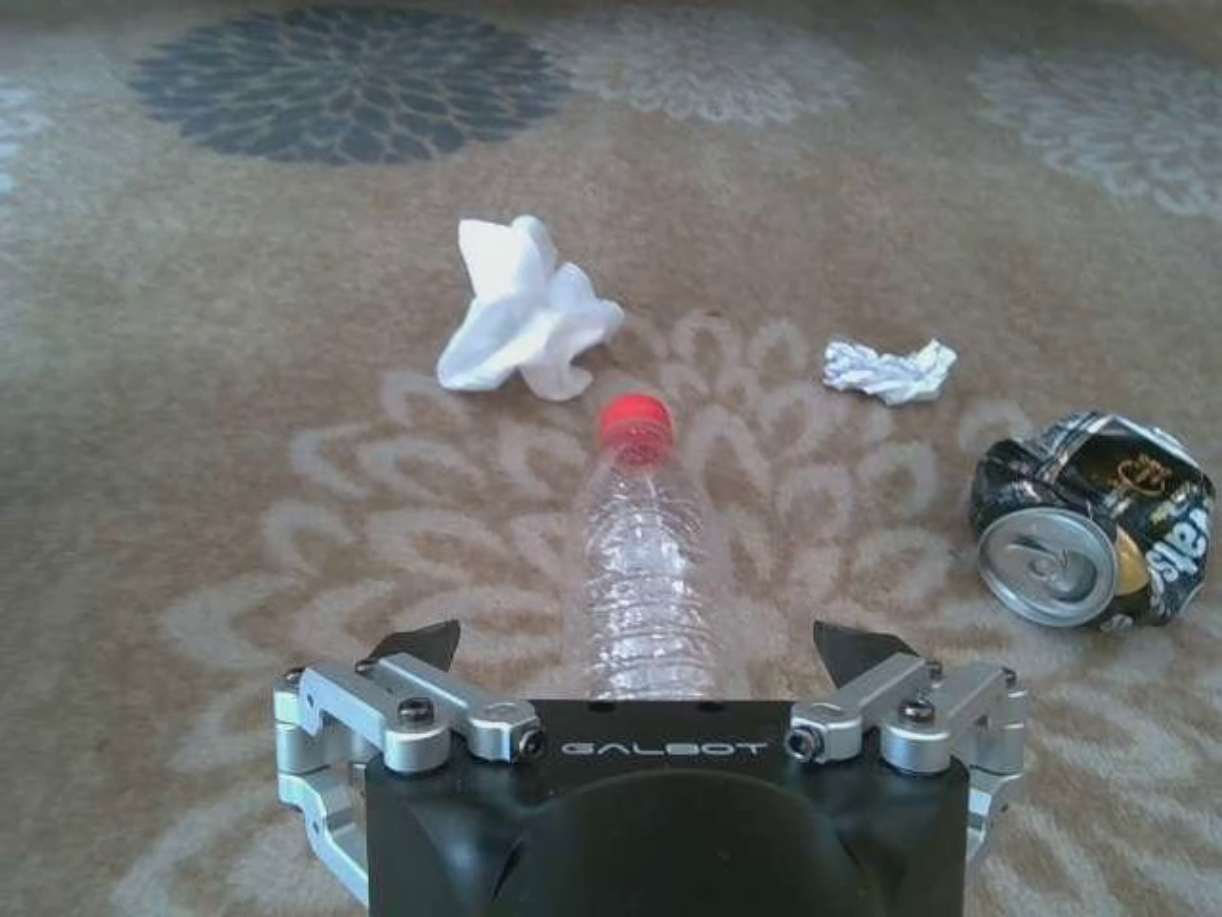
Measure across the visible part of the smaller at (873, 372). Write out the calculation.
Real span ~ 6.6 cm
Opposite edges: (823, 374), (949, 371)
Apparent span = sqrt((949 - 823)**2 + (374 - 371)**2) = 126 px
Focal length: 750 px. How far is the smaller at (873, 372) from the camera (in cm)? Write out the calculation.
Depth = focal length * real span / apparent span = 750 * 6.6 / 126 = 39.3 cm
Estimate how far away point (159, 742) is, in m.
0.258
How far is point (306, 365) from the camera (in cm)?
39.8
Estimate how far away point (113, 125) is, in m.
0.573
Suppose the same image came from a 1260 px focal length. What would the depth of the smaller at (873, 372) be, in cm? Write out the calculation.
Depth = focal length * real span / apparent span = 1260 * 6.6 / 126 = 66.0 cm
